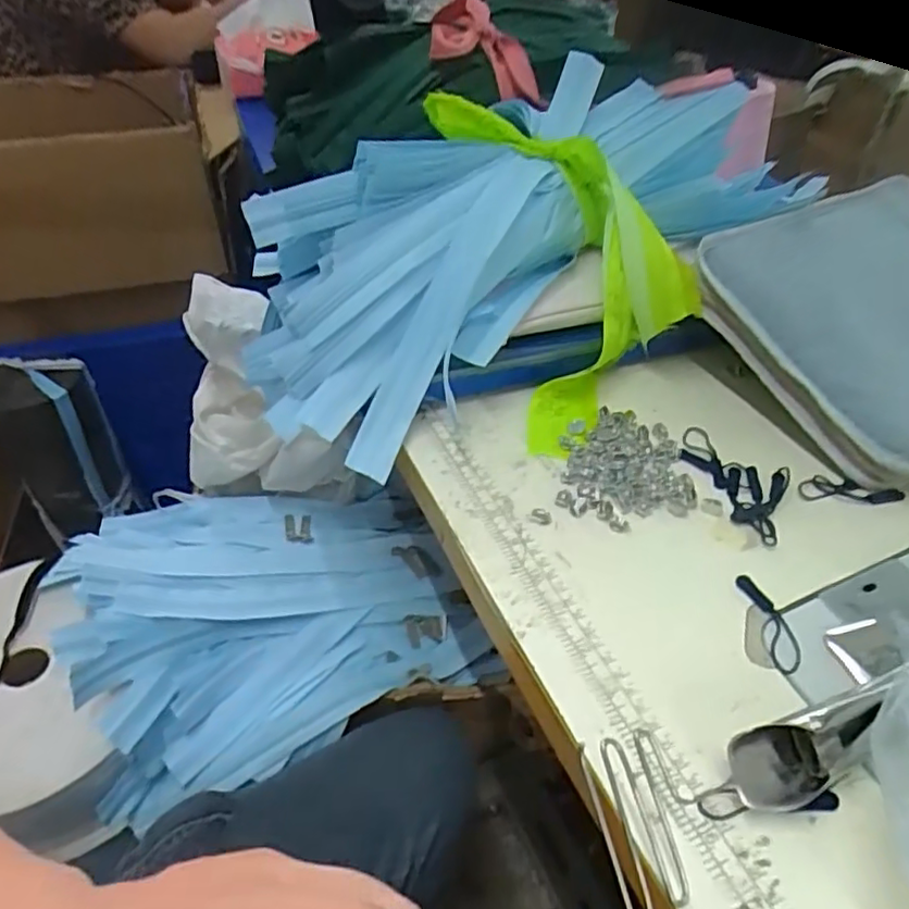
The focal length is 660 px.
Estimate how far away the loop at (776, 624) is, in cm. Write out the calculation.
Edges: (742, 574), (794, 673)
Actual size ≈ 6.5 cm
Size in the image = √((794 − 742)² + (673 − 574)²) = 112 px
Depth = focal length × actual size / size in the image = 660 × 6.5 / 112 = 38.3 cm
